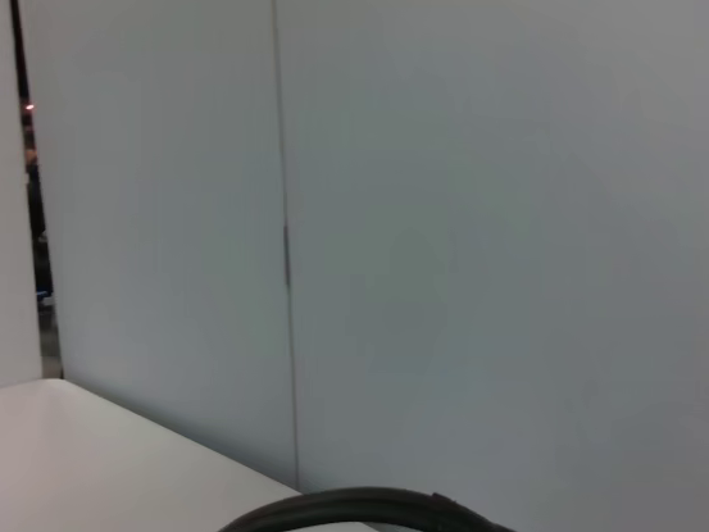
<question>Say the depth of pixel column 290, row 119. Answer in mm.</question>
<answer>around 549 mm</answer>
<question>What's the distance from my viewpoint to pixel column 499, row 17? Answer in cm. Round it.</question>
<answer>around 42 cm</answer>
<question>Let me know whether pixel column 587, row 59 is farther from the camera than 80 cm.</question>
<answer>no</answer>
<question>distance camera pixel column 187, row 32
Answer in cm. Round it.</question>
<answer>around 62 cm</answer>
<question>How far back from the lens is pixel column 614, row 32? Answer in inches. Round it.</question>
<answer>around 15 in</answer>
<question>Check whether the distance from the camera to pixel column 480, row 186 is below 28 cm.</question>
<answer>no</answer>
